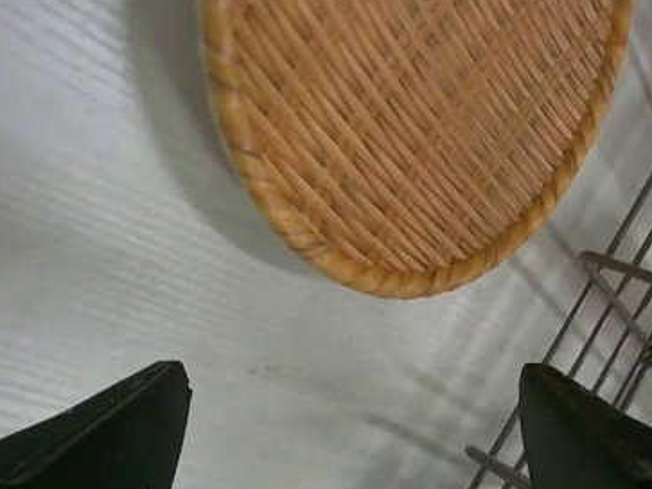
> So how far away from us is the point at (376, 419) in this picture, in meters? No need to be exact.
0.27 m.
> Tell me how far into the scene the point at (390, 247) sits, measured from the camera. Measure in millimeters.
224 mm.
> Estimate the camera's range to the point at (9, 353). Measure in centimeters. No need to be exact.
18 cm.
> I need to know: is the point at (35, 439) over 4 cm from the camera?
Yes.
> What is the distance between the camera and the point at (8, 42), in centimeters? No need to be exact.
16 cm.
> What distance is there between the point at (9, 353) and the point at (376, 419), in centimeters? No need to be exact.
14 cm.
